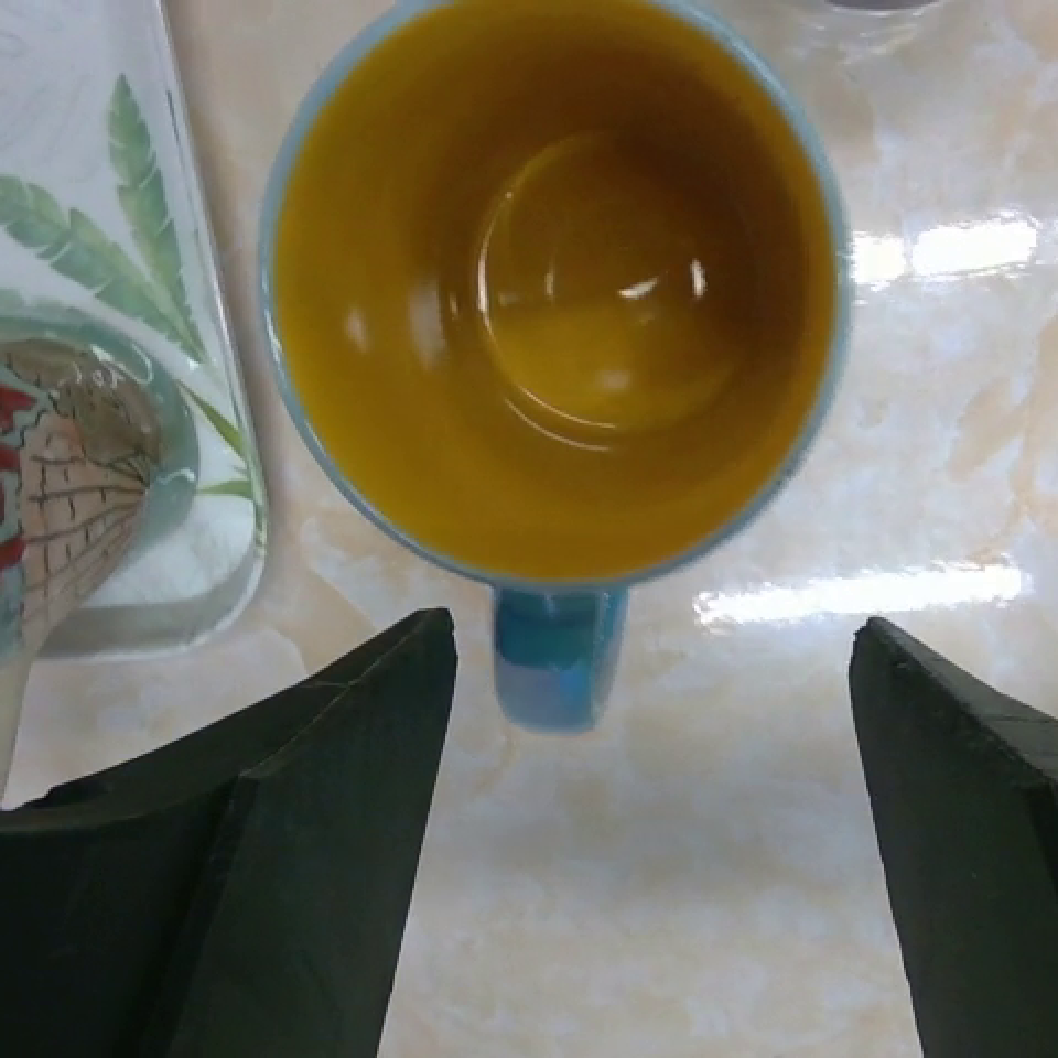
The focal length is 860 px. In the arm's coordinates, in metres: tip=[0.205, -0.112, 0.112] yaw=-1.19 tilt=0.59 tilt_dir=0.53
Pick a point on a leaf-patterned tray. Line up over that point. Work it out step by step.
Leaf-patterned tray: at (65, 199)
Spot straight below the gripper: (686, 497)
Gap right in the picture ≈ -0.164 m
Gap up in the picture ≈ 0.083 m
Picture right, in the arm's axes = (cos(yaw), sin(yaw)) = (cos(-1.19), sin(-1.19)) = (0.372, -0.928)
Picture up, in the arm's axes = (-sin(yaw), cos(yaw)) = (0.928, 0.372)
Move = gap right × picture right + gap up × picture up = -0.164 × (0.372, -0.928) + 0.083 × (0.928, 0.372) = (0.016, 0.183) m
Goal = tip + move = (0.205, -0.112) + (0.016, 0.183) = (0.221, 0.071) m
Distance to move = √(0.016² + 0.183²) = 0.184 m
Already lined up (within 0.02 m)? 0.184 ≥ 0.02, so no
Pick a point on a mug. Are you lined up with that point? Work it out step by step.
Mug: at (554, 276)
Spot straight below the gripper: (686, 497)
Gap right in the picture ≈ -0.031 m
Gap up in the picture ≈ 0.061 m
Picture right, in the arm's axes = (cos(yaw), sin(yaw)) = (cos(-1.19), sin(-1.19)) = (0.372, -0.928)
Picture up, in the arm's axes = (-sin(yaw), cos(yaw)) = (0.928, 0.372)
Move = gap right × picture right + gap up × picture up = -0.031 × (0.372, -0.928) + 0.061 × (0.928, 0.372) = (0.045, 0.051) m
Goal = tip + move = (0.205, -0.112) + (0.045, 0.051) = (0.250, -0.061) m
Distance to move = √(0.045² + 0.051²) = 0.068 m
Lined up (within 0.02 m)? 0.068 ≥ 0.02, so no
